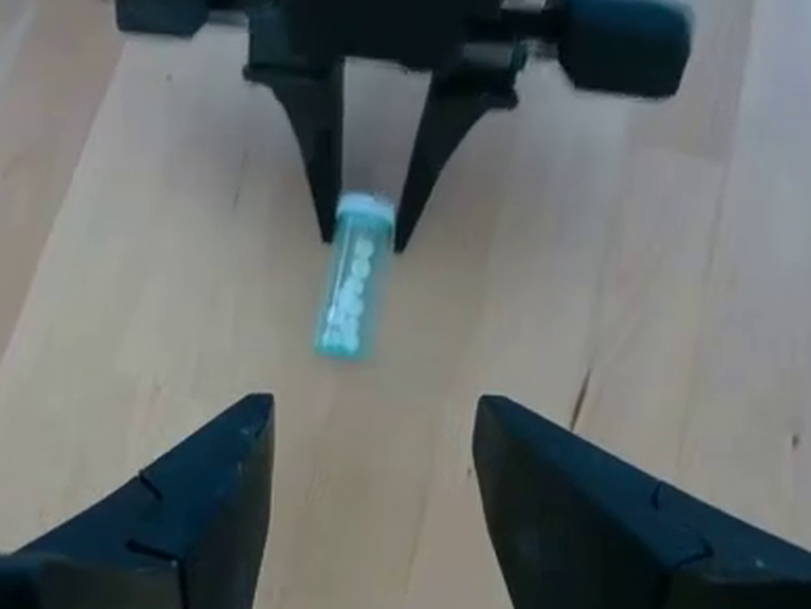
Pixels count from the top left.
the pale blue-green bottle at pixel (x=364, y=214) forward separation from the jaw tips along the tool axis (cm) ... 16
